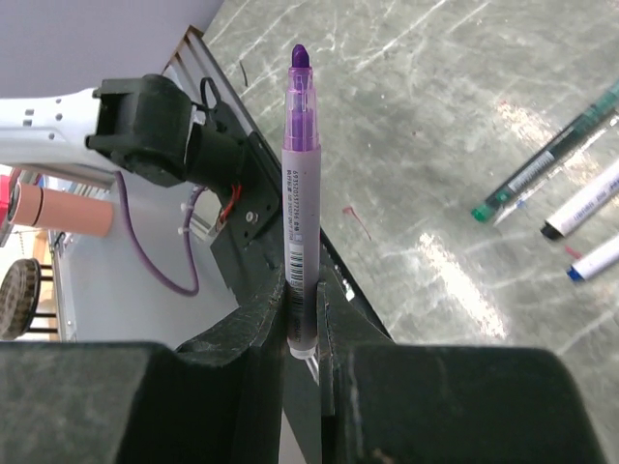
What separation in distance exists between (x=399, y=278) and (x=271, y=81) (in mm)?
280

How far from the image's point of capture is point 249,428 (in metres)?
0.065

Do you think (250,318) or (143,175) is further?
(143,175)

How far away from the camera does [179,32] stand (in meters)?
0.585

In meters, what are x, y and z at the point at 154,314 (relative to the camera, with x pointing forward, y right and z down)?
(0.501, -0.215, 0.112)

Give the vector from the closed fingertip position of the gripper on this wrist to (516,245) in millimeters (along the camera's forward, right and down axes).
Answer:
(91, 132, -9)

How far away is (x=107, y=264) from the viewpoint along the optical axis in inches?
24.61

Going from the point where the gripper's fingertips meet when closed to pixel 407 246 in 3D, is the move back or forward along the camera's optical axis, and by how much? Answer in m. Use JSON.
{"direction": "forward", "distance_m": 0.140}

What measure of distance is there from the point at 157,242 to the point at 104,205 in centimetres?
18.7

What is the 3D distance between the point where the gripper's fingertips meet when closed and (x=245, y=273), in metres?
0.256

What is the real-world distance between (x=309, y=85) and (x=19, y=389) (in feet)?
0.274

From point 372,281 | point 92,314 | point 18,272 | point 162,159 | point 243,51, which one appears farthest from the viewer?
point 18,272

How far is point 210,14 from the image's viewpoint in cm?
57.9

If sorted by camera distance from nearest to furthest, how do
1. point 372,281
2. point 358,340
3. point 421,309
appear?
1. point 358,340
2. point 421,309
3. point 372,281

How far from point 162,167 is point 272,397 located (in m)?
0.297

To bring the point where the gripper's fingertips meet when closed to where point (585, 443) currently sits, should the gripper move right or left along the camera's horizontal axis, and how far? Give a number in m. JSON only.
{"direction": "right", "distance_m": 0.026}

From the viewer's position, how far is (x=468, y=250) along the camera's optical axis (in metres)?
0.259

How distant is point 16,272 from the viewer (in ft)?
4.834

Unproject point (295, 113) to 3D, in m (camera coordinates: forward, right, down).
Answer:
(0.097, -0.005, -0.030)

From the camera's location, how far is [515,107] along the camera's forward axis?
25.6 centimetres

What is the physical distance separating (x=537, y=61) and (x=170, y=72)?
0.537 m

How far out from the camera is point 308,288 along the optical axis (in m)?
0.124

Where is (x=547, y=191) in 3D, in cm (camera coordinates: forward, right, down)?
(23.4, 14.4, -2.4)

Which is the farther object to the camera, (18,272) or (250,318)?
(18,272)

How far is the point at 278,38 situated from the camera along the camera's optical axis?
17.49 inches

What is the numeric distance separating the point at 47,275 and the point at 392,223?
1.662 meters

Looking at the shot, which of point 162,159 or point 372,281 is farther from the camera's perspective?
point 162,159
